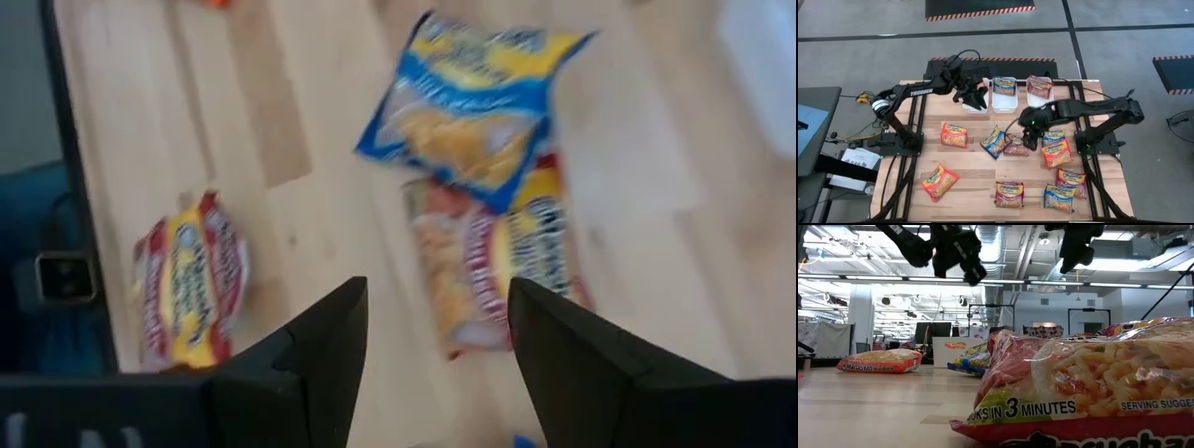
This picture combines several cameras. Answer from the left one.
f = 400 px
wrist image vertical delta from the gripper's centerline to the blue packet @ (x=467, y=106) = up by 1.5 inches
the dark red packet @ (x=499, y=269) offset from gripper (L/R) = right by 1.9 inches
gripper advance to level with the dark red packet @ (x=499, y=269) = 5.2 inches
sideways move to the blue packet @ (x=467, y=106) = right by 1.2 inches
